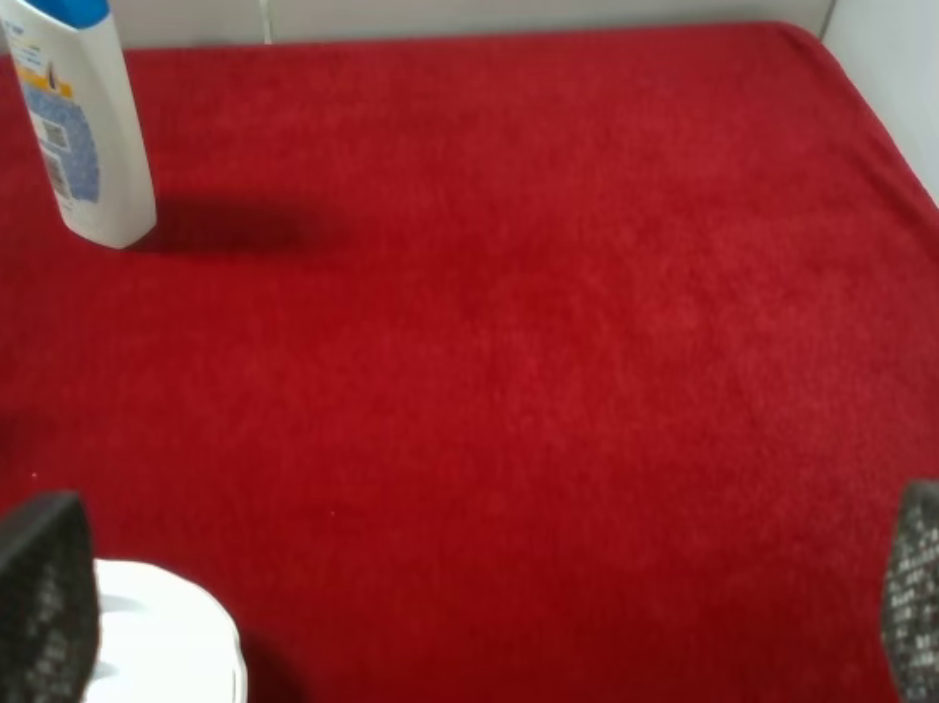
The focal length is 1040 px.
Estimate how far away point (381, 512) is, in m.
0.424
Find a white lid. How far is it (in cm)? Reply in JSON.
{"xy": [154, 644], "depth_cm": 35.5}
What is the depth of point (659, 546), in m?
0.419
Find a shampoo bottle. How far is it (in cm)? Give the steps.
Pixel: (67, 79)
Edge pixels: (21, 87), (123, 57)
Size in pixels = √((123 − 21)² + (87 − 57)²) = 106 px
Real size ≈ 4.9 cm
Distance from the camera = focal length × real size ÷ size in pixels = 1040 × 4.9 ÷ 106 = 48.1 cm
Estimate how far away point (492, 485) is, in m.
0.436
